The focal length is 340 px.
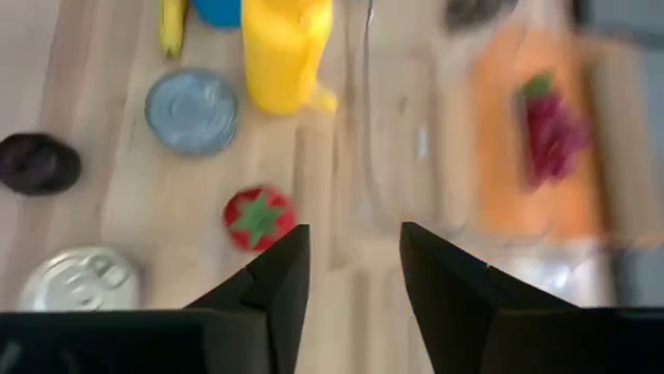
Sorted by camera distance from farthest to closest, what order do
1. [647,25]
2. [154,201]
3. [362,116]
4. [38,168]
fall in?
[647,25] → [362,116] → [154,201] → [38,168]

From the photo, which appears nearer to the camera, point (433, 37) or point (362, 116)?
point (362, 116)

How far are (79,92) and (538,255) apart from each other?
0.54 m

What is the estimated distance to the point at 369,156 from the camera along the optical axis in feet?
1.27

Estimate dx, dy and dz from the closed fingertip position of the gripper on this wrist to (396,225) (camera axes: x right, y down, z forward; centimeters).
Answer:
(6.3, 2.8, 26.7)

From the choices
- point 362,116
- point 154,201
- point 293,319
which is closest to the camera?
point 293,319

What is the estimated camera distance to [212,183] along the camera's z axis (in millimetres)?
345

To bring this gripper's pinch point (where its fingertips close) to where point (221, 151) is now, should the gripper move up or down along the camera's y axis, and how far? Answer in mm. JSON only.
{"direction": "up", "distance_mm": 53}

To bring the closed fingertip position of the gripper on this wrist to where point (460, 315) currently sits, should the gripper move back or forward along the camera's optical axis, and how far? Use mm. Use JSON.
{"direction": "back", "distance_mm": 41}

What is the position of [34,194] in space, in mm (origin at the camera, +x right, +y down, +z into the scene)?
(-248, 9, 280)

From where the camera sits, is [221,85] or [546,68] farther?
[546,68]

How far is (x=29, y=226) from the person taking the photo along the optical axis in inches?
11.95

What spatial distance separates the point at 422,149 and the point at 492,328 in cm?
36.1

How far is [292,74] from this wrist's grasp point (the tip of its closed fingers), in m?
0.21

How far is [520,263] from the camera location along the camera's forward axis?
1.303 feet

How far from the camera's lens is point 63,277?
0.27 meters

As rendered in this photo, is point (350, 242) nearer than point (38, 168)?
No

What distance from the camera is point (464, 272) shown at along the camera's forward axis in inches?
2.81

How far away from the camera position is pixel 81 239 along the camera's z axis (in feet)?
1.02

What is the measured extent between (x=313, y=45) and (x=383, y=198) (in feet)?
0.61

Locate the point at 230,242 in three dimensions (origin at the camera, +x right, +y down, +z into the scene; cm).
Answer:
(-10.0, 5.8, 33.7)

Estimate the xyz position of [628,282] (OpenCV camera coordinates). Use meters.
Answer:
(0.369, 0.121, 0.414)

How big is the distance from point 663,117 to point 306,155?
50.1 cm

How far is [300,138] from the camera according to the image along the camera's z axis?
1.228 feet

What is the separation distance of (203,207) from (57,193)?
0.434 feet

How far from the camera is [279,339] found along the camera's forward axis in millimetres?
66

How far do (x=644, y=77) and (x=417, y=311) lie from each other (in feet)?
1.78
